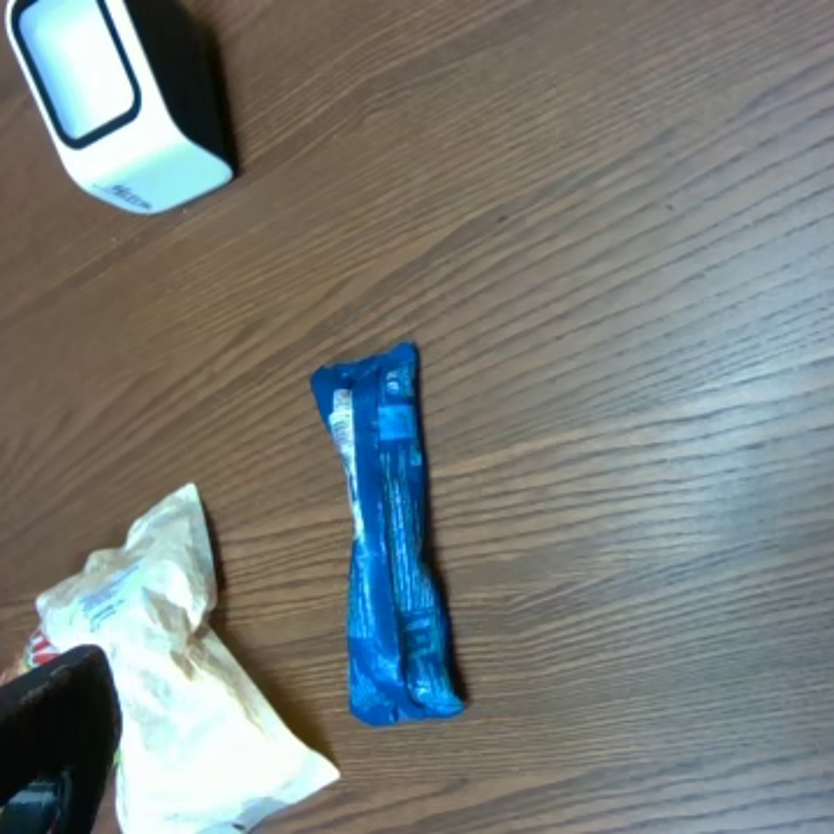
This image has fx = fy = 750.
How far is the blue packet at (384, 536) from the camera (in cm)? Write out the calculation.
Actual span ≈ 19.5 cm
Edges: (362, 360), (408, 718)
Apparent span = √((408 − 362)² + (718 − 360)²) = 361 px
Distance = focal length × actual span / apparent span = 750 × 19.5 / 361 = 40.5 cm
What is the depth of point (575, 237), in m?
0.37
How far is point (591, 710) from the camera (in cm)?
36.7
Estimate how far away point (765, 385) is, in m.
0.33
